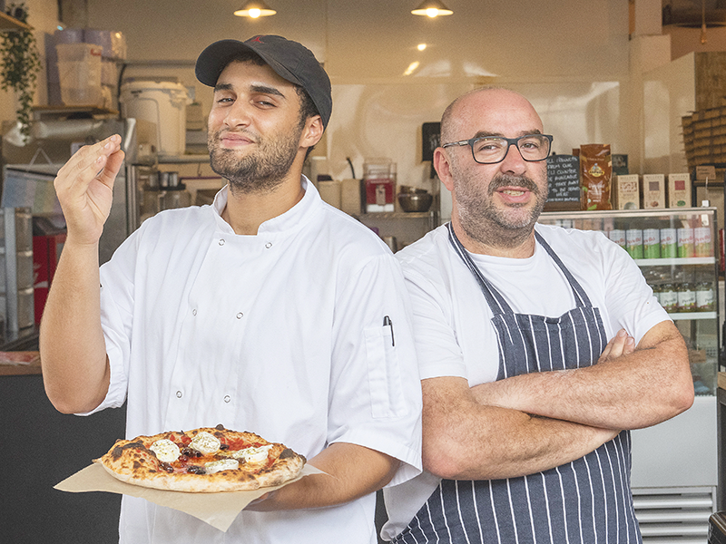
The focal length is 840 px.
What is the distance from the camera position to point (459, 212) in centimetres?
196

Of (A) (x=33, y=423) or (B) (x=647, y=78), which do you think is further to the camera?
(B) (x=647, y=78)

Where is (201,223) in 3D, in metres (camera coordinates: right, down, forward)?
(-0.32, -0.10, 1.64)

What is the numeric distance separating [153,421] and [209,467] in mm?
361

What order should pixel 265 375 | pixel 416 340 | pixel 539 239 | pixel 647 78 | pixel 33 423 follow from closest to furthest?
1. pixel 265 375
2. pixel 416 340
3. pixel 539 239
4. pixel 33 423
5. pixel 647 78

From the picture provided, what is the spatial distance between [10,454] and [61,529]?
364 mm

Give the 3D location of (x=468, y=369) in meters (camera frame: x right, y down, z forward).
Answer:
(0.22, 0.21, 1.77)

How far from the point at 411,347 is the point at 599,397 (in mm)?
483

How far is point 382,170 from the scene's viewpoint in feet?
20.6

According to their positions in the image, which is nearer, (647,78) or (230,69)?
(230,69)

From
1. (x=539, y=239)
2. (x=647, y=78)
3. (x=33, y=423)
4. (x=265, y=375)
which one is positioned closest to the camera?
(x=265, y=375)

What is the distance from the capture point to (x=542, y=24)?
7386 millimetres

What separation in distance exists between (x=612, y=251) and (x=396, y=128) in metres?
5.39

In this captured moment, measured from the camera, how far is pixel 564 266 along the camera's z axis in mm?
1954

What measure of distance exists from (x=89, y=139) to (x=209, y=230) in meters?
3.85

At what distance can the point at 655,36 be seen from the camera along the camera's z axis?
7.36m

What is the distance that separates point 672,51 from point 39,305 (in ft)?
26.3

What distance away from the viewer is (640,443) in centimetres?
360

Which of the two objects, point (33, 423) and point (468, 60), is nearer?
point (33, 423)

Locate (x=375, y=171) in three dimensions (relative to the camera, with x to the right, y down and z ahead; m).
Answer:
(0.09, -0.75, 6.28)

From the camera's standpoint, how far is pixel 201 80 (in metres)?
1.69

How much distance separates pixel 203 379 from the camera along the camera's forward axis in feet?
4.85

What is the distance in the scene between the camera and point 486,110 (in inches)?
74.4
